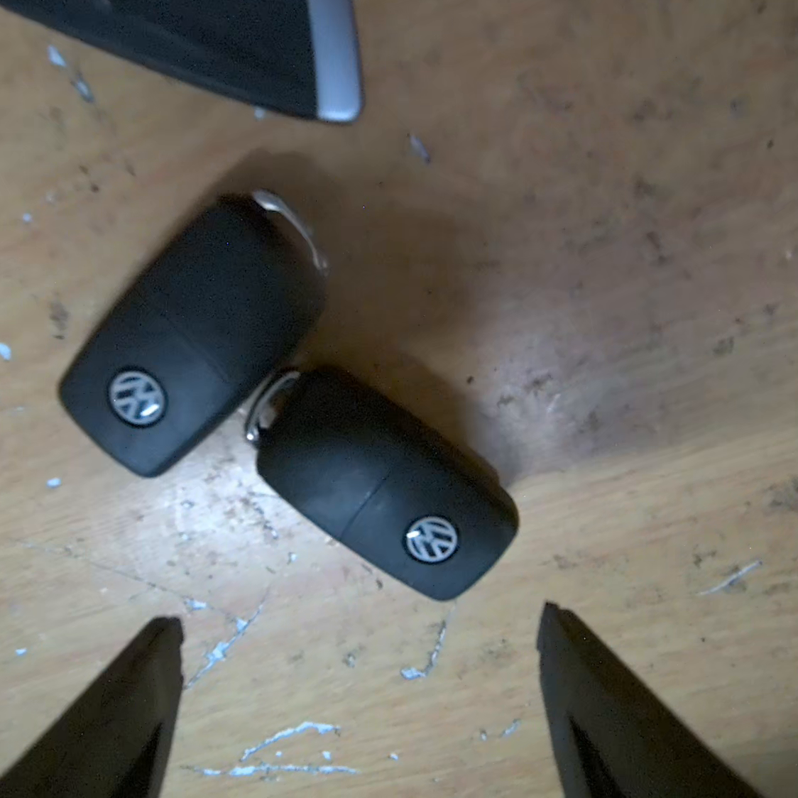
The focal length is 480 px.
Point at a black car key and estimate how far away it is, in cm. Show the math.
Location: (220, 308)
Edges: (89, 435), (305, 226)
Span in pixels = sqrt((305 - 89)^2 + (435 - 226)^2) = 301 px
Real span ≈ 6.6 cm
Depth = focal length * real span / span in pixels = 480 * 6.6 / 301 = 10.5 cm
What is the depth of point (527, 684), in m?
0.146
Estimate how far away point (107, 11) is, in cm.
8.8
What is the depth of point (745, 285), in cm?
10.9
